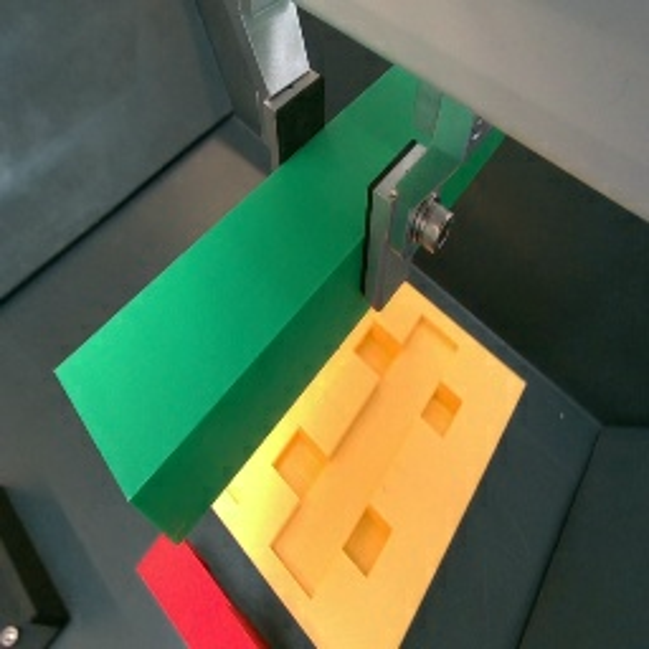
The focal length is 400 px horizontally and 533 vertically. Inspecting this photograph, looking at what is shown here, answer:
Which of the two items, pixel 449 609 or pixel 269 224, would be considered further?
pixel 449 609

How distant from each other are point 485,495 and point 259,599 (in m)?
0.208

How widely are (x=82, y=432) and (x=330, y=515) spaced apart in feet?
0.813

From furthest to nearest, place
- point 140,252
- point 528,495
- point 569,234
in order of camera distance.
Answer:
point 140,252
point 528,495
point 569,234

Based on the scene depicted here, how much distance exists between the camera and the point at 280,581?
0.906ft

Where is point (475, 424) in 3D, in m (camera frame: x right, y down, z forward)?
(0.130, 0.062, 0.325)

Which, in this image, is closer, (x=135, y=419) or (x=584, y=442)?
(x=135, y=419)

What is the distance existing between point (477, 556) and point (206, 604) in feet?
0.731

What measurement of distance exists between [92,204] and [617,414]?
585 mm

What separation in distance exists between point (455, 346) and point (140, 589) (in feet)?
1.021

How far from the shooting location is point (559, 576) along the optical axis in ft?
1.032

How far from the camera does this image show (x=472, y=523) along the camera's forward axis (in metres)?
0.345

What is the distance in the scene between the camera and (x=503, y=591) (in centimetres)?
32.3

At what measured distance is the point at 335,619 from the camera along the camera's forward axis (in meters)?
0.267

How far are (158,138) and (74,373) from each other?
480 mm

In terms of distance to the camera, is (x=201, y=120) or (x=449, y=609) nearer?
(x=449, y=609)

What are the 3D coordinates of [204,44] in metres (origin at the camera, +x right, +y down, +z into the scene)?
(-0.156, -0.290, 0.541)

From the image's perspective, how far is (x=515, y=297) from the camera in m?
0.378

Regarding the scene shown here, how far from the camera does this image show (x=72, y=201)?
462 millimetres

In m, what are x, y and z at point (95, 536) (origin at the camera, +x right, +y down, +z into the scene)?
(-0.192, 0.137, 0.338)

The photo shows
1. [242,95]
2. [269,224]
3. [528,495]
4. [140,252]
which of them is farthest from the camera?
[242,95]

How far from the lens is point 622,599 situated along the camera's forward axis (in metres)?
0.267

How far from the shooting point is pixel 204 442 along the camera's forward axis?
99 mm
